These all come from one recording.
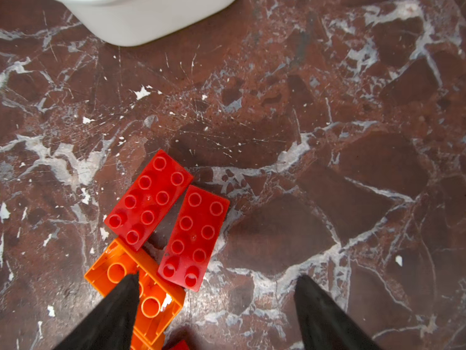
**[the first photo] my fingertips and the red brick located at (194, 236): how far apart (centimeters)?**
Approx. 5.6 centimetres

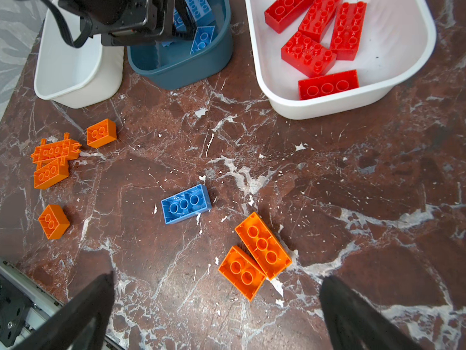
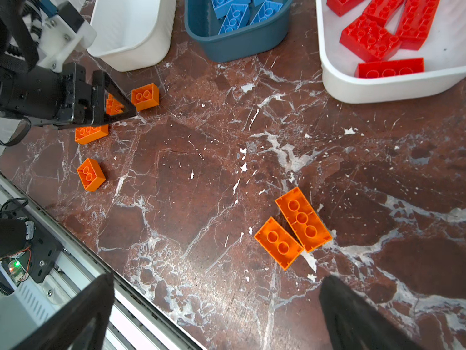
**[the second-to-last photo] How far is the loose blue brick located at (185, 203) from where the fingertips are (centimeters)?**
Approx. 20.4 centimetres

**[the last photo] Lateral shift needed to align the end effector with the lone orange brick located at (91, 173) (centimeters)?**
Left 21.5 centimetres

